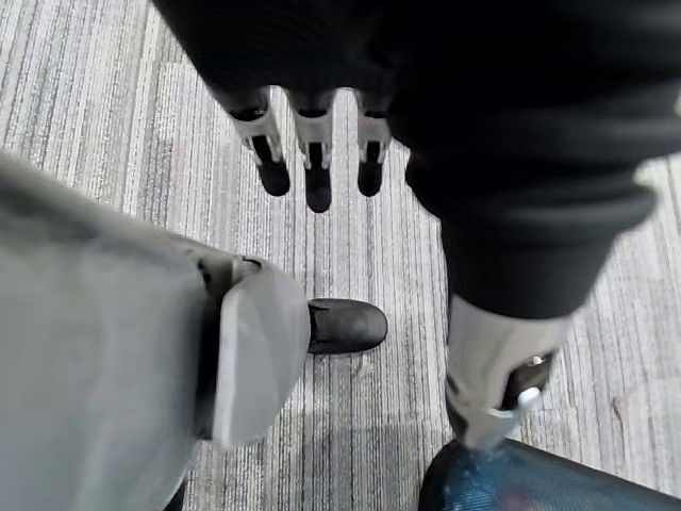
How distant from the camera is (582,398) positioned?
463mm

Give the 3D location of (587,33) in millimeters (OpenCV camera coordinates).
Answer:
(28, -28, 38)

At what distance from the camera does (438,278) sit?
473 mm

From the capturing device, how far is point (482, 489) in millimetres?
356

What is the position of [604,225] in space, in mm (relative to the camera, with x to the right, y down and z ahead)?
(38, -6, 48)

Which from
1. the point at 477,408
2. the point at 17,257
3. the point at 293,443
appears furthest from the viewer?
the point at 293,443

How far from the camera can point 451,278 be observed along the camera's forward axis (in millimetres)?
67

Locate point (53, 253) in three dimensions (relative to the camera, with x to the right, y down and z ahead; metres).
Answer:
(-0.057, -0.002, 0.062)

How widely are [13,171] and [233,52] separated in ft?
0.162

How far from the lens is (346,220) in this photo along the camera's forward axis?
463mm

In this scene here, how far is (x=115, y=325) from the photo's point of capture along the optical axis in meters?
0.072

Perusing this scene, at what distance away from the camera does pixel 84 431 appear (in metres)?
0.065

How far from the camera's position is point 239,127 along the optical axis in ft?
0.443

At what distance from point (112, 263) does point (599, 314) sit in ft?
2.008

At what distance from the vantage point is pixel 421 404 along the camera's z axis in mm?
436

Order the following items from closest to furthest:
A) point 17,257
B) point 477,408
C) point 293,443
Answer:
point 17,257
point 477,408
point 293,443

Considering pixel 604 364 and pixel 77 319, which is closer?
pixel 77 319

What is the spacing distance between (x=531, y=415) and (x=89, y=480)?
51.4cm

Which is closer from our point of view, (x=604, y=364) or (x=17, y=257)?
(x=17, y=257)

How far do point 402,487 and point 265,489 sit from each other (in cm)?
17.2

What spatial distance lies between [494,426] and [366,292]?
0.364 meters

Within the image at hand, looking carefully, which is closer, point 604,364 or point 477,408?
point 477,408
